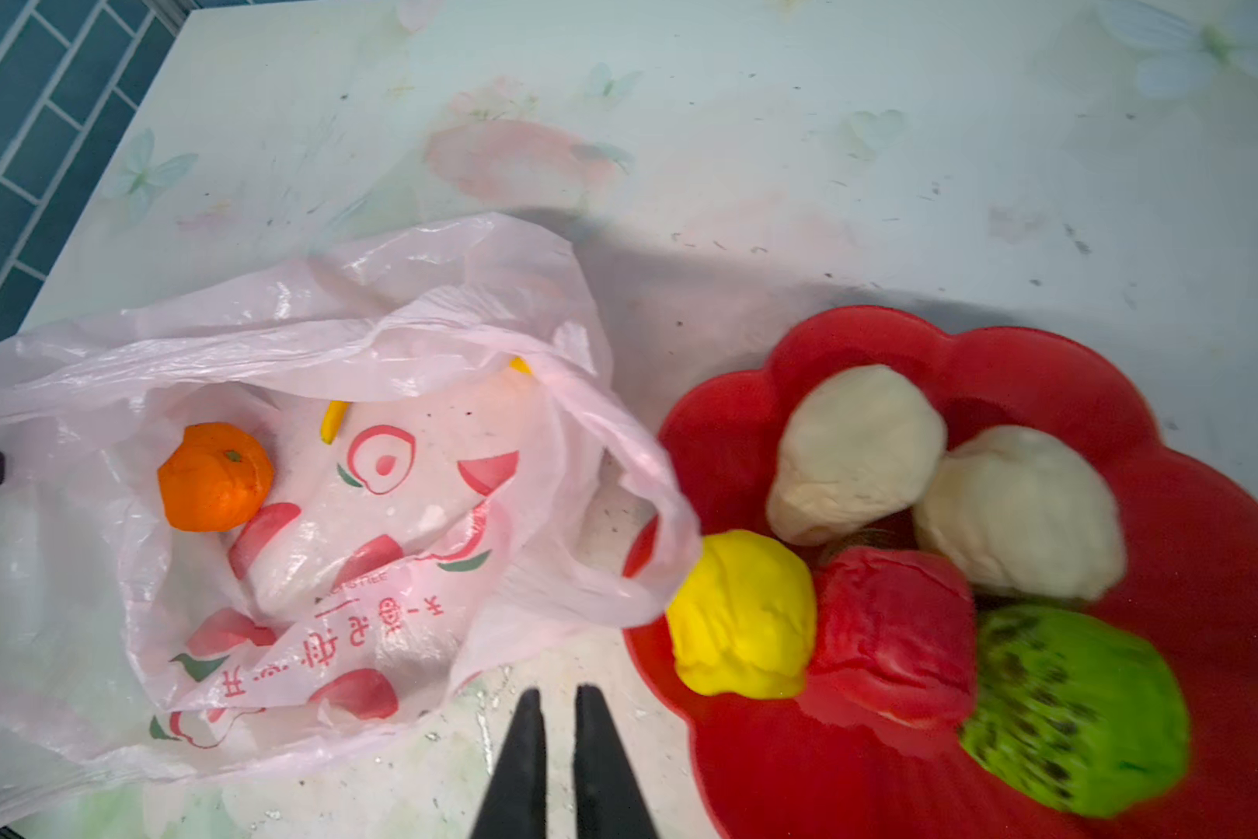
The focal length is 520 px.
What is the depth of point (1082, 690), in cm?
18.9
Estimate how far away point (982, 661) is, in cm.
21.3
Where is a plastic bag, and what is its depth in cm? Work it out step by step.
Position in the image: (133, 662)
Endpoints: (164, 301), (293, 772)
Span in pixels = sqrt((293 - 164)^2 + (772 - 301)^2) = 488 px
Real span ≈ 24.5 cm
Distance = focal length * real span / span in pixels = 520 * 24.5 / 488 = 26.1 cm
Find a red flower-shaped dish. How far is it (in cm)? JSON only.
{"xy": [806, 788], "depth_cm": 22.4}
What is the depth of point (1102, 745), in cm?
18.4
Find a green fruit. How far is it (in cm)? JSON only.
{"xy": [1076, 727], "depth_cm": 18.7}
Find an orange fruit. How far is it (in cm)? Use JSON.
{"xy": [216, 474], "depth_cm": 33.1}
